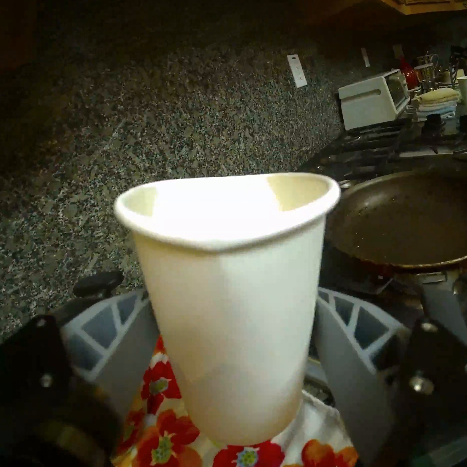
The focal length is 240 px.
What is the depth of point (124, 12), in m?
0.41
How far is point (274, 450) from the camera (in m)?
0.16
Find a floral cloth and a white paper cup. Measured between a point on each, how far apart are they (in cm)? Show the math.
Floral cloth: at (161, 436), depth ≈ 19.2 cm
White paper cup: at (259, 269), depth ≈ 6.1 cm
Offset in the image plane ≈ 20.1 cm
Depth offset = 19.2 - 6.1 = 13.1 cm
Straight-line distance = √(offset in the image plane² + depth offset²) = √(20.1² + 13.1²) = 24.0 cm
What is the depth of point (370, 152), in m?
0.60
